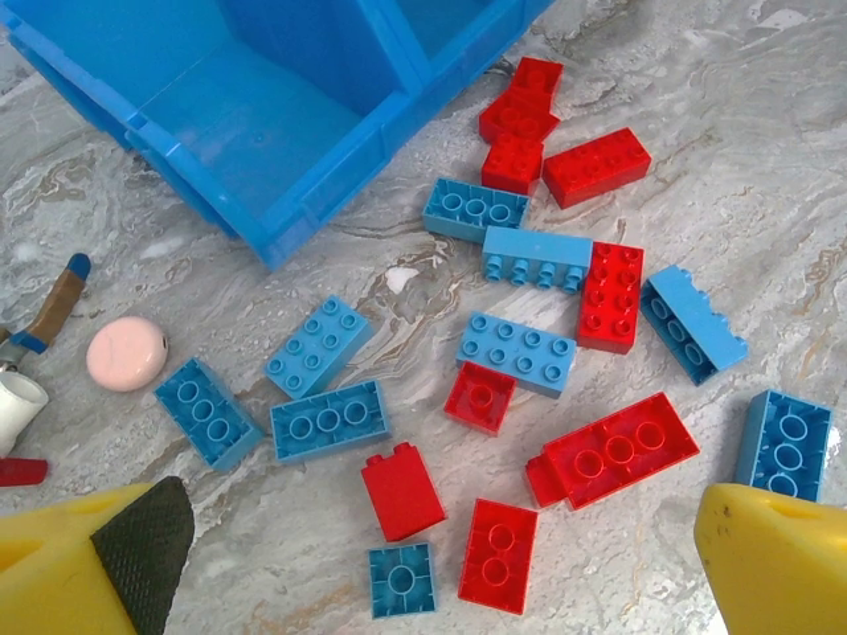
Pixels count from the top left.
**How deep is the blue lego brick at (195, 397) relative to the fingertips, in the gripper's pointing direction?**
184 millimeters

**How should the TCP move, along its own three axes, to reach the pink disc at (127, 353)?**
194 millimeters to the left, 88 millimeters down and 212 millimeters forward

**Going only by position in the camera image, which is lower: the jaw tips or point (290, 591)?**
point (290, 591)

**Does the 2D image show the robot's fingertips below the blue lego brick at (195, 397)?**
yes

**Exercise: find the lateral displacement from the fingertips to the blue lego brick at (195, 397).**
142 millimeters to the left

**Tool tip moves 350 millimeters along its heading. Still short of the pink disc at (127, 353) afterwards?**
no

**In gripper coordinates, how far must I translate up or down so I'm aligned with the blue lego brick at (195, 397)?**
102 millimeters down

